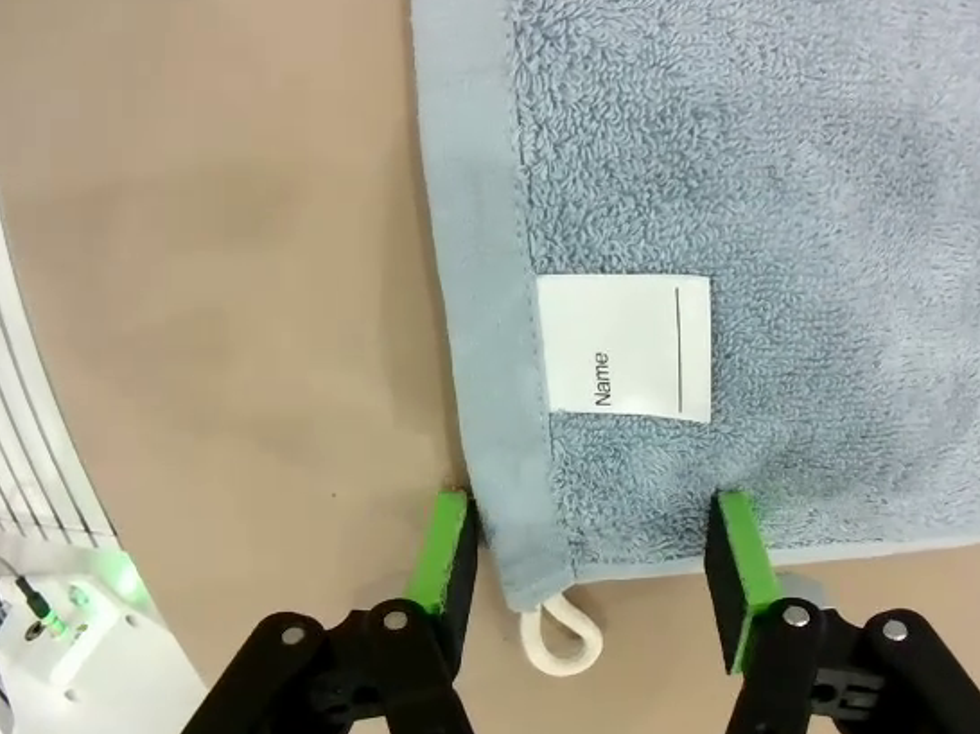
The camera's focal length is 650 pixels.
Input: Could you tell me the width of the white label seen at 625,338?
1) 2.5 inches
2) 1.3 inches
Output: 2
